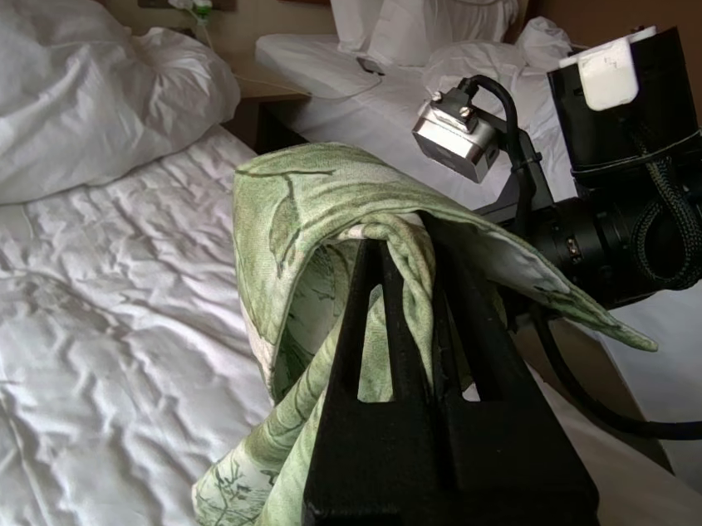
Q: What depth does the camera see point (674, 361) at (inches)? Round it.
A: Maybe 41 in.
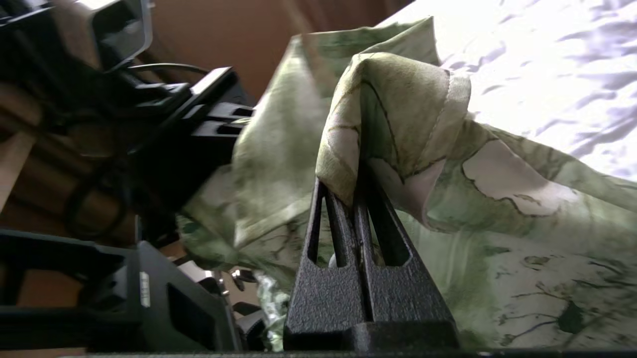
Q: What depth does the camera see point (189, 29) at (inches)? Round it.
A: Maybe 57 in.
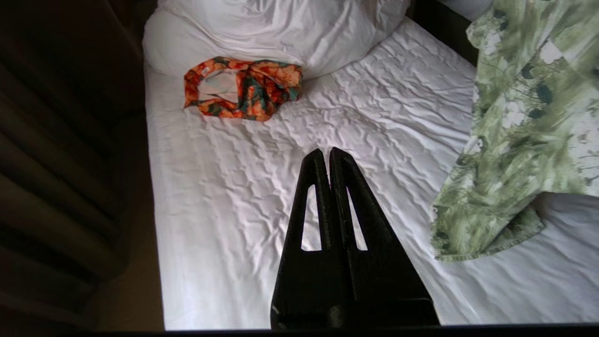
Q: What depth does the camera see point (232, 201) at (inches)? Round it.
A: Maybe 34 in.
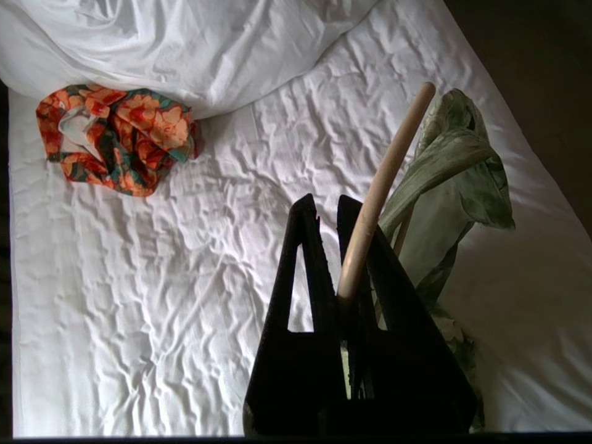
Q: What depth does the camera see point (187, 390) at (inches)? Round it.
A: Maybe 29 in.
